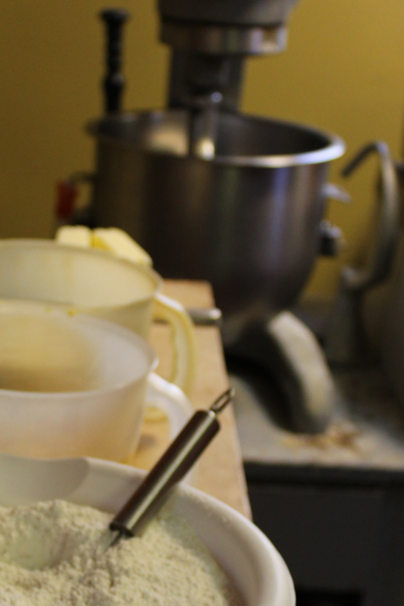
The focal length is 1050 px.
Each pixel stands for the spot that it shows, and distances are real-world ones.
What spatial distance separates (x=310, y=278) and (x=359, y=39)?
621 mm

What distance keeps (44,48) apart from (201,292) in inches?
35.3

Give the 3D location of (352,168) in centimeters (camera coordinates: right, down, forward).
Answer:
(26, -23, 183)

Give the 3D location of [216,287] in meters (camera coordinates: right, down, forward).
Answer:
(0.02, -0.02, 1.52)

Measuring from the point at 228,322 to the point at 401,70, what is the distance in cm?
86

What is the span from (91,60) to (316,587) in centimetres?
113

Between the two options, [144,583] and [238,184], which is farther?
[238,184]

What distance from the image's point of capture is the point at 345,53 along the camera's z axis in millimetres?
2149

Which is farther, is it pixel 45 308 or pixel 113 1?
pixel 113 1

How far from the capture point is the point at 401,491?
159cm

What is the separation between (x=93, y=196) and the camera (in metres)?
1.62

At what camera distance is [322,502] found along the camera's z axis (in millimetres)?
1568

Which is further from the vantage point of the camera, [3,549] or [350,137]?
[350,137]

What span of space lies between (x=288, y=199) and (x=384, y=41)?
816 millimetres

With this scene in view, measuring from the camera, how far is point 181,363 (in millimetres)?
966

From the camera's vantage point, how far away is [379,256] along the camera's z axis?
6.03ft

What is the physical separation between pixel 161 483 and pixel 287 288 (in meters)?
0.95

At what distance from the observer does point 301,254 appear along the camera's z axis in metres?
1.53

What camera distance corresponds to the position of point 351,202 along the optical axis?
7.28ft

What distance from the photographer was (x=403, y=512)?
1597 mm

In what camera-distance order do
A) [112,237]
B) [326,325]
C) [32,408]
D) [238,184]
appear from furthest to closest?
[326,325]
[238,184]
[112,237]
[32,408]

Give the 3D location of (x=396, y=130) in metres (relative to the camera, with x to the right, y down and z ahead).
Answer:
(0.39, -0.35, 2.20)

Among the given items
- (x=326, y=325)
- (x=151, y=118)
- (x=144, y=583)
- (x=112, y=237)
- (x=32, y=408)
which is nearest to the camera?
(x=144, y=583)
